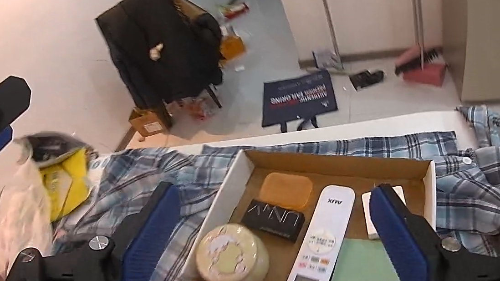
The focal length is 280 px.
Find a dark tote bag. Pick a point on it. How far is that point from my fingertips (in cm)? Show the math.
Where the fingertips would meet: at (274, 187), depth ≈ 12.9 cm
Dark tote bag: at (300, 94), depth ≈ 166.7 cm
Forward = object depth - fingertip depth = 166.7 - 12.9 = 153.8 cm
Right of the fingertips ≈ 16.5 cm
Down from the fingertips ≈ -13.0 cm
Straight-line distance = √(forward² + right² + down²) = √(153.8² + 16.5² + (-13.0)²) = 155.2 cm
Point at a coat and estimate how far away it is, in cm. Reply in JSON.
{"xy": [162, 43], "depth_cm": 134.7}
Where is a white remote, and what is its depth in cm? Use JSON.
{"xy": [319, 248], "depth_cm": 25.9}
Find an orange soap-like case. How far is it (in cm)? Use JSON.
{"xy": [286, 190], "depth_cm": 32.2}
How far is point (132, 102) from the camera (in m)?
2.001
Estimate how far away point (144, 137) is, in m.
1.883
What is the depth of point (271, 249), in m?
0.289
